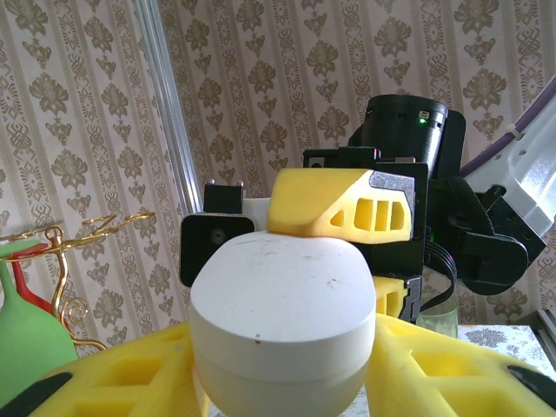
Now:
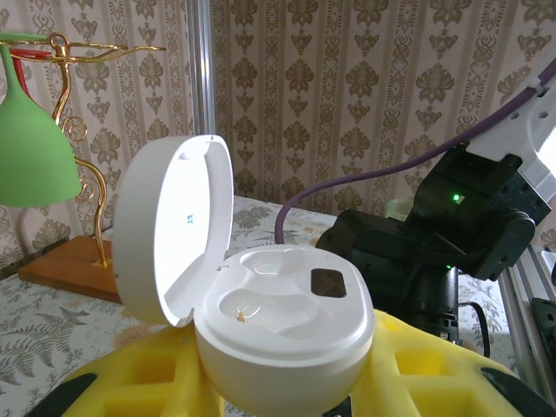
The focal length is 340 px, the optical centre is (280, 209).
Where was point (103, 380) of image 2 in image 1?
on the gripper
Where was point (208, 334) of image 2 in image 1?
moved
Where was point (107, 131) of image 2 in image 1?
[109, 292]
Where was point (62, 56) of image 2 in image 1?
[58, 246]
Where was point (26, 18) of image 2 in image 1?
[25, 212]
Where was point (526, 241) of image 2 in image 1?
moved
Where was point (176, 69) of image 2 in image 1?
[169, 213]
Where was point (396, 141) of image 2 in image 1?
hidden
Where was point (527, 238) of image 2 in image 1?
moved
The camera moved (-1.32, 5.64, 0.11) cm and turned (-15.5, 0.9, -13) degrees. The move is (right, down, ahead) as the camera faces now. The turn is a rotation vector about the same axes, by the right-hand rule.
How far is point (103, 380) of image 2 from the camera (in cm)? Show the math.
Match in image 1: it moves with the camera, so can't triangulate
Depth: about 6.5 cm
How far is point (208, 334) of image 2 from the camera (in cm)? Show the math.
Match in image 1: it moved, so can't triangulate
Depth: about 7.2 cm
